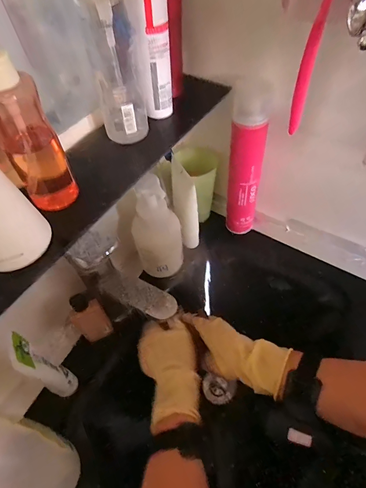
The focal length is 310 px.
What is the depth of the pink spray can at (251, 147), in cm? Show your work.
Edge pixels: (251, 80), (242, 234)
Real span ~ 24.6 cm
Span in the image = sqrt((251 - 242)**2 + (234 - 80)**2) = 154 px
Distance from the camera = focal length * real span / span in the image = 310 * 24.6 / 154 = 49.5 cm
